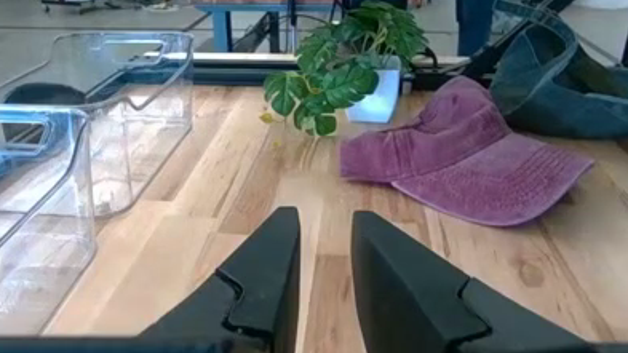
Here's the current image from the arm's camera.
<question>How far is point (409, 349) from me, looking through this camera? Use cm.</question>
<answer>7.5 cm</answer>
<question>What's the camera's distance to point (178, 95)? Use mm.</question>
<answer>735 mm</answer>
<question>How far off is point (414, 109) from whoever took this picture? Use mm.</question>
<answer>684 mm</answer>
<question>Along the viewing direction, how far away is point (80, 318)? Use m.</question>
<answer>0.342 m</answer>
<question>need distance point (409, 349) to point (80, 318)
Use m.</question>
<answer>0.324 m</answer>
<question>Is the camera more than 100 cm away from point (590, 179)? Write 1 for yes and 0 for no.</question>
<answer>0</answer>
